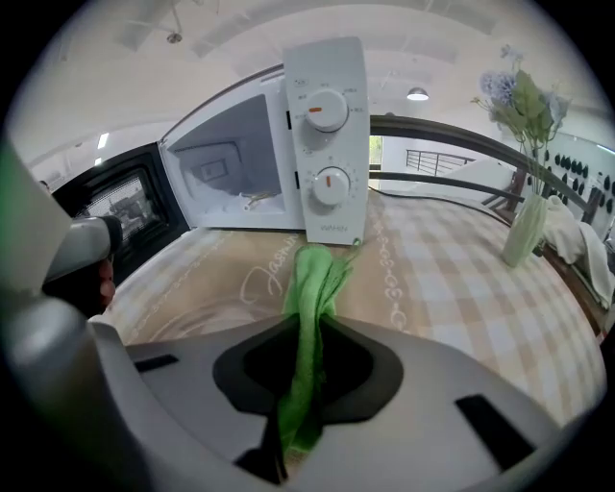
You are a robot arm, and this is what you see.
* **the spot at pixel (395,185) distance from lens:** 54 centimeters
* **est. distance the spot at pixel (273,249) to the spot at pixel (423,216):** 33 centimeters
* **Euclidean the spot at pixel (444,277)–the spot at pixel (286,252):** 23 centimeters
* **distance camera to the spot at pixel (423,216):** 28 centimeters
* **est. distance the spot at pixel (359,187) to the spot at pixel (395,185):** 53 centimeters
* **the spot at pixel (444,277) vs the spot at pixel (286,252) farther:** the spot at pixel (286,252)
